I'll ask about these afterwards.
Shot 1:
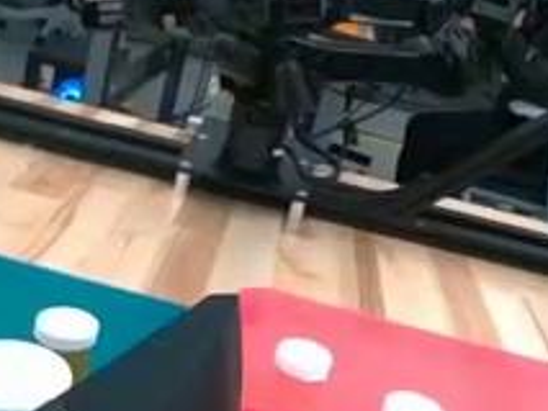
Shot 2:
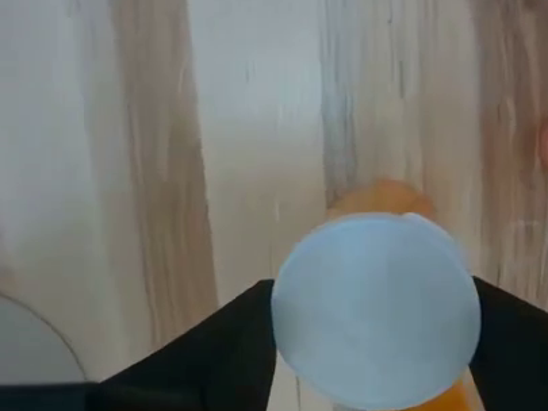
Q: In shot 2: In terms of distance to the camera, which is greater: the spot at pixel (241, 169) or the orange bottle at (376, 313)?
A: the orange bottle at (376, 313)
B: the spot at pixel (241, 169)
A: B
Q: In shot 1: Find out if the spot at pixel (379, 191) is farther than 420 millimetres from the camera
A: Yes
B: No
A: A
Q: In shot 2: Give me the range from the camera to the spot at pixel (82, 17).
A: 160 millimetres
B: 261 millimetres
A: A
